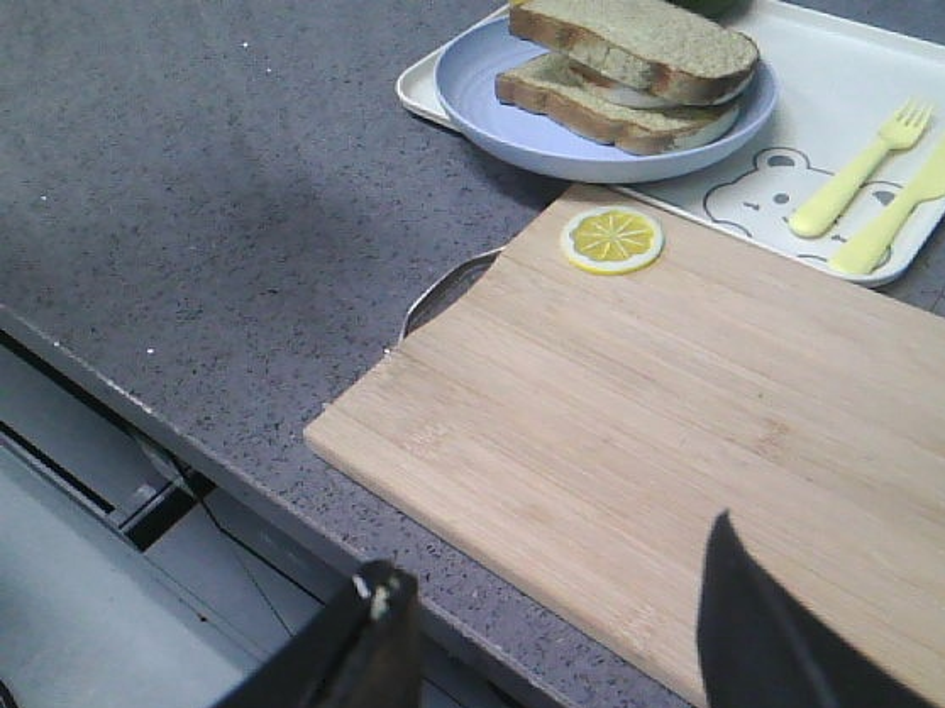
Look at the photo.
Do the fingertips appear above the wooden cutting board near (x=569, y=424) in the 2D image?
no
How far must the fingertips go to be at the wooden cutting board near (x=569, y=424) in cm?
28.0 cm
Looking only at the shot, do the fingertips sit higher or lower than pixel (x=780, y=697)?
higher
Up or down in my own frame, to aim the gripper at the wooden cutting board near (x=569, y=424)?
down
